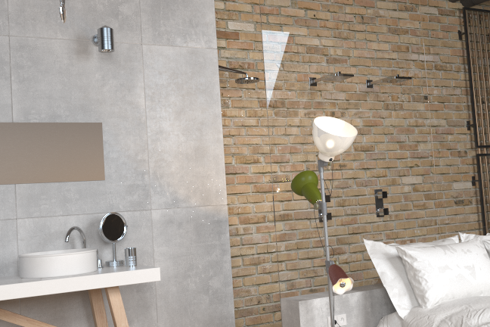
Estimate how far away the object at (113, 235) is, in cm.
424.3
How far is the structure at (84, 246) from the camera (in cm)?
412.0
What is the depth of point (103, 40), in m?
4.289
